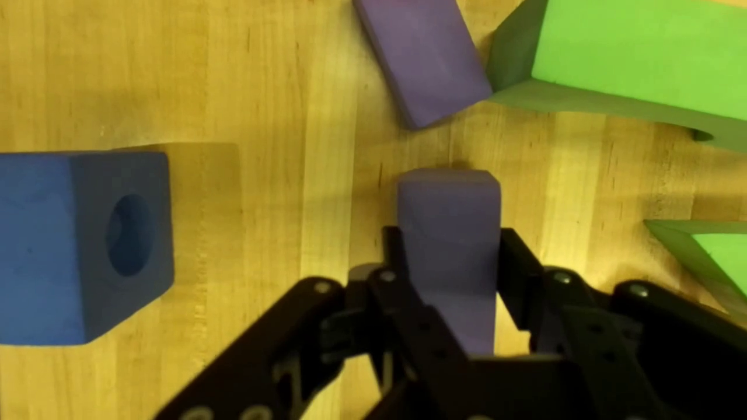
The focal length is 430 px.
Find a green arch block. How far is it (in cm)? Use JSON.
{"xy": [641, 52], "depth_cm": 15.2}
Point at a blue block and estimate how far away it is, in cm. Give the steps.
Position in the image: (35, 244)
Endpoints: (87, 151), (87, 343)
Apparent size = 343 − 151 = 192 px
True size ≈ 7.5 cm
Distance from the camera = focal length × true size ÷ apparent size = 430 × 7.5 ÷ 192 = 16.8 cm
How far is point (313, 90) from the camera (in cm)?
23.0
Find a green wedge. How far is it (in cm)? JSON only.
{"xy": [723, 257], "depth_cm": 20.8}
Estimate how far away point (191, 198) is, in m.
0.238
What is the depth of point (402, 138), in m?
0.234
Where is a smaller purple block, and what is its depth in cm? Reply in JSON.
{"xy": [429, 59], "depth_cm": 19.2}
